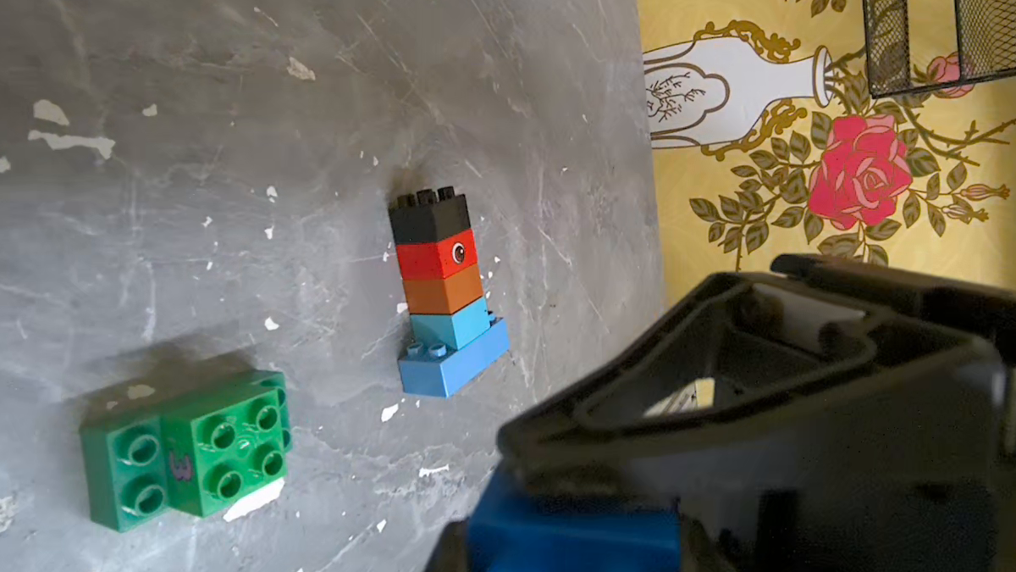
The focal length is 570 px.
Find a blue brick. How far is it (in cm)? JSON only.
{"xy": [436, 369], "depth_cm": 30.4}
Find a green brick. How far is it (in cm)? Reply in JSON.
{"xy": [227, 430], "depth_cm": 19.5}
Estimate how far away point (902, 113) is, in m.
0.644
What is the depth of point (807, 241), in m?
0.709
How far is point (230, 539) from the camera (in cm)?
23.2
